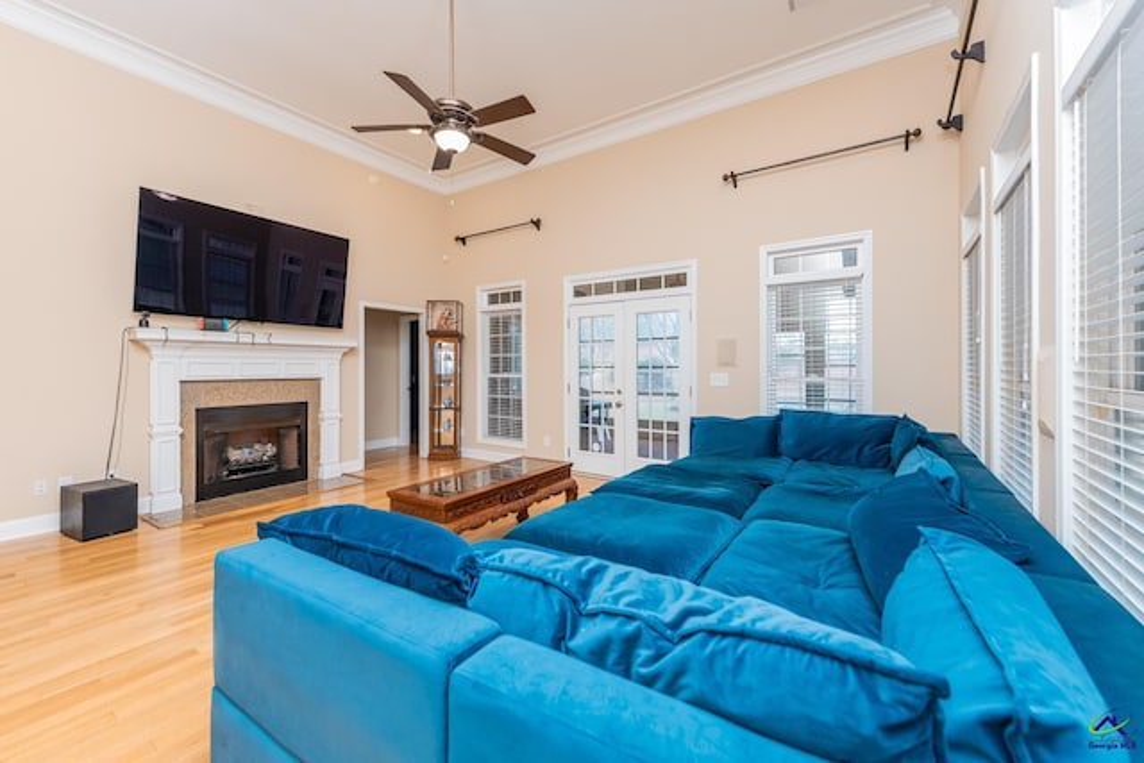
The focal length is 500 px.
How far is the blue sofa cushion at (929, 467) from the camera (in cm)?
202.8
